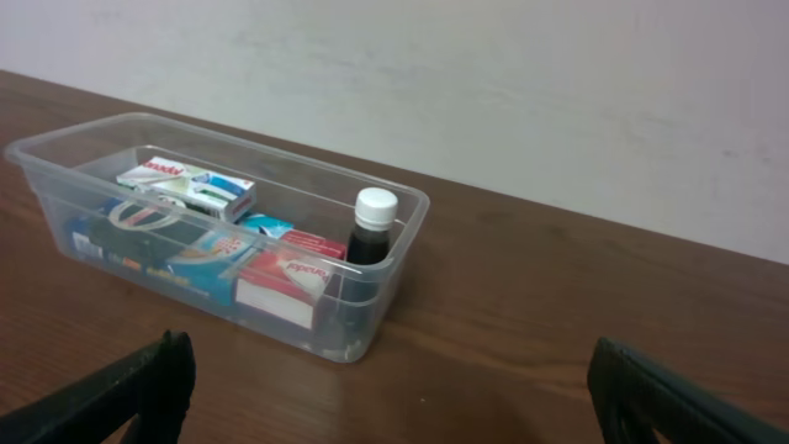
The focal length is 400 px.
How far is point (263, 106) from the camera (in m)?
0.65
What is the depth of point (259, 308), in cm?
29.6
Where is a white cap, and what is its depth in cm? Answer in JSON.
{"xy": [376, 199], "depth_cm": 28.4}
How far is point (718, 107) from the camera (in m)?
0.48
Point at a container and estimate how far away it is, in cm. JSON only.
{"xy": [64, 185], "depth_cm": 30.2}
